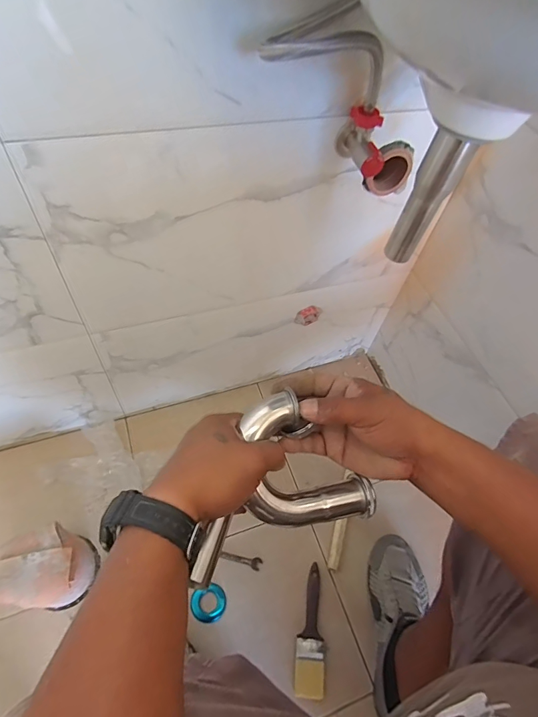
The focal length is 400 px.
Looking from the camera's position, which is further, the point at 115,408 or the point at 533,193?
the point at 115,408

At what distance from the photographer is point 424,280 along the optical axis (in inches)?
29.78

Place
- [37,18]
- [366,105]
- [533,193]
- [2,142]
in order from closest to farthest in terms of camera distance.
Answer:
[37,18], [2,142], [366,105], [533,193]

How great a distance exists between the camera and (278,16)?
35.8 cm

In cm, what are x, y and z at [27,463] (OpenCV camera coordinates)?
(-47.5, 20.7, 79.2)

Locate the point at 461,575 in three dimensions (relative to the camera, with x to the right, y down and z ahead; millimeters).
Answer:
(242, 273, 506)

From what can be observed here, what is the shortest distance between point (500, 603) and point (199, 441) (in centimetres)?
38.2

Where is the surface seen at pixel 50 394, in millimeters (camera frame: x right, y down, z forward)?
(-394, 66, 727)

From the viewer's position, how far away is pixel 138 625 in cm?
23.4

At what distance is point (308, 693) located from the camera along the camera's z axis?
2.121 feet

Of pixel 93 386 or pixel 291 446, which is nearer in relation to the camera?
pixel 291 446

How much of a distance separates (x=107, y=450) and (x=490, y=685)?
2.274ft

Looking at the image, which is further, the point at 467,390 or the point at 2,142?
the point at 467,390

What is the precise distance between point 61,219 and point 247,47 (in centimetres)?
26.6

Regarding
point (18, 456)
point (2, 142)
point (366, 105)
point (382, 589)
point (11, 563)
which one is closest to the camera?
point (2, 142)

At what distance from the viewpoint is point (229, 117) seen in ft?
1.415

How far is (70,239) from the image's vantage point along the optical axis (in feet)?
1.586

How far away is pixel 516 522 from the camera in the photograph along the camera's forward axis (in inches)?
12.60

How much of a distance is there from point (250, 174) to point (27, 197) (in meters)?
0.248

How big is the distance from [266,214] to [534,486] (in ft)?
1.548

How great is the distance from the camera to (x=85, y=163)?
16.42 inches

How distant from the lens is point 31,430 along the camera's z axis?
79.6 cm

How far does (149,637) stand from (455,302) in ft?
2.186
